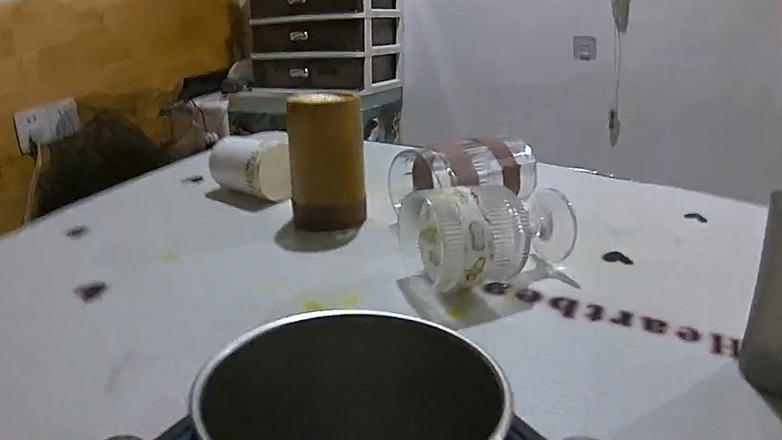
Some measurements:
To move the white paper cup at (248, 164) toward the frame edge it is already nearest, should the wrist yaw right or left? Right.
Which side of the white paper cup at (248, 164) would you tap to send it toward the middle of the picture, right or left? Left.
